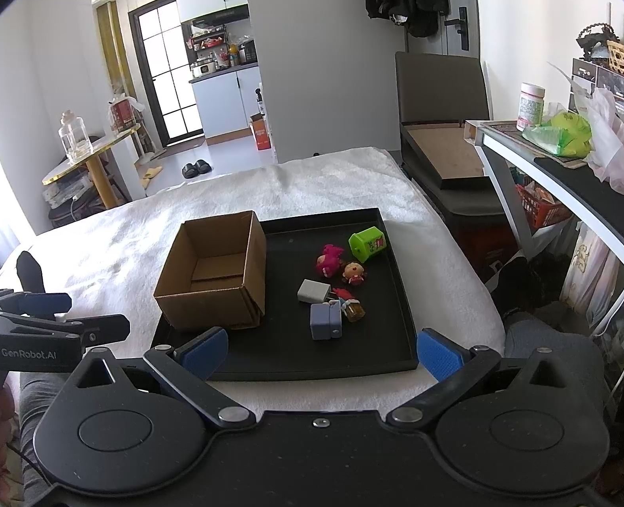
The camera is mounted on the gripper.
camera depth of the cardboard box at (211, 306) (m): 0.395
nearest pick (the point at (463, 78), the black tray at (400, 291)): black tray at (400, 291)
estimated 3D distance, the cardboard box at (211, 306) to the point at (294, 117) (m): 1.558
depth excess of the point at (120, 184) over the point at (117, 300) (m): 1.160
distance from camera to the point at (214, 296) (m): 0.380
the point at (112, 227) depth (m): 0.816
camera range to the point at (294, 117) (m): 1.662
